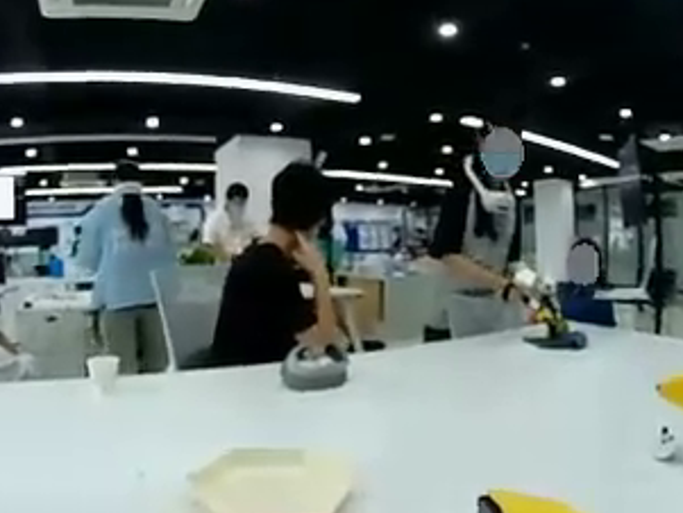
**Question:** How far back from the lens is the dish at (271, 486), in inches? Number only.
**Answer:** 23.5

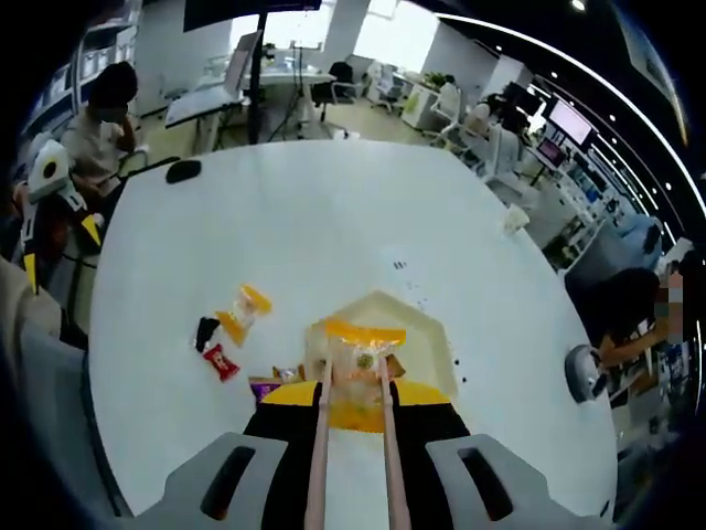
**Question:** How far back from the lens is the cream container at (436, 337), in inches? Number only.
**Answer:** 12.9

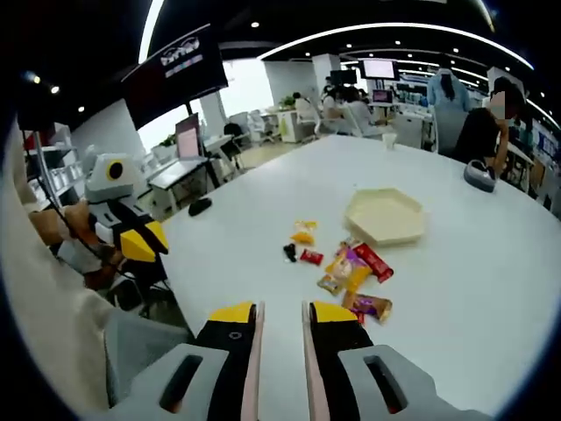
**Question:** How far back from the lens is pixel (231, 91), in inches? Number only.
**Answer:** 159.7

